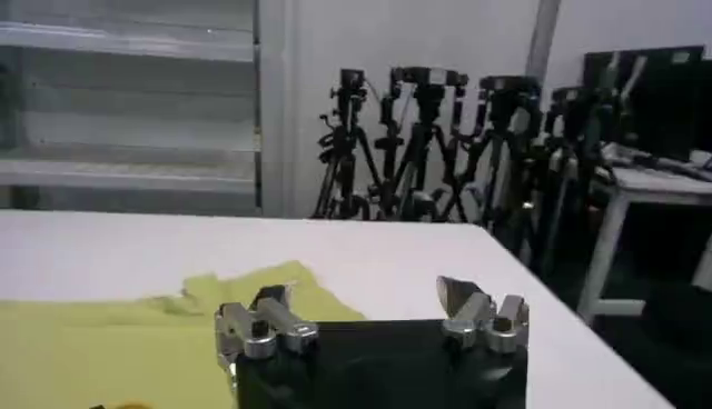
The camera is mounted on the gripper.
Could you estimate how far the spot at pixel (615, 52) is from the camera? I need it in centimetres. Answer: Its depth is about 143.1 centimetres.
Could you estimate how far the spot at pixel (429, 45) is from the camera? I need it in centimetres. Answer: Its depth is about 156.6 centimetres.
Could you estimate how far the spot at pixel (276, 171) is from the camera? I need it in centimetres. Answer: Its depth is about 138.3 centimetres.
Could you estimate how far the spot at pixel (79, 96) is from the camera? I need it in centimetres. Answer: Its depth is about 130.8 centimetres.
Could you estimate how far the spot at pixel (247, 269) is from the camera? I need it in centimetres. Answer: Its depth is about 46.9 centimetres.
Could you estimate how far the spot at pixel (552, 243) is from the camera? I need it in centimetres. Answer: Its depth is about 123.2 centimetres.
